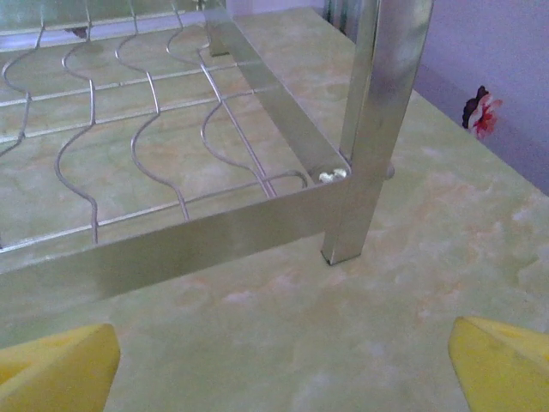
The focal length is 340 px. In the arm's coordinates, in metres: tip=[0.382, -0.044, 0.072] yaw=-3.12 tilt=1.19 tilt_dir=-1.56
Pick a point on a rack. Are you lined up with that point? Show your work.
Rack: pixel (155, 92)
Where the gripper would land if lowered vertically: (283, 397)
Error right in the image ≈ -0.106 m
Error up in the image ≈ 0.238 m
Image right, in the arm's axes = (cos(yaw), sin(yaw)) = (cos(-3.12), sin(-3.12)) = (-1.000, -0.022)
Image up, in the arm's axes = (-sin(yaw), cos(yaw)) = (0.022, -1.000)
Move = error right × image right + error up × image up = -0.106 × (-1.000, -0.022) + 0.238 × (0.022, -1.000) = (0.111, -0.236) m
New position = tip + move = (0.382, -0.044) + (0.111, -0.236) = (0.493, -0.280) m
Length of the move = √(0.111² + (-0.236)²) = 0.261 m
Lined up (within 0.02 m)? 0.261 ≥ 0.02, so no
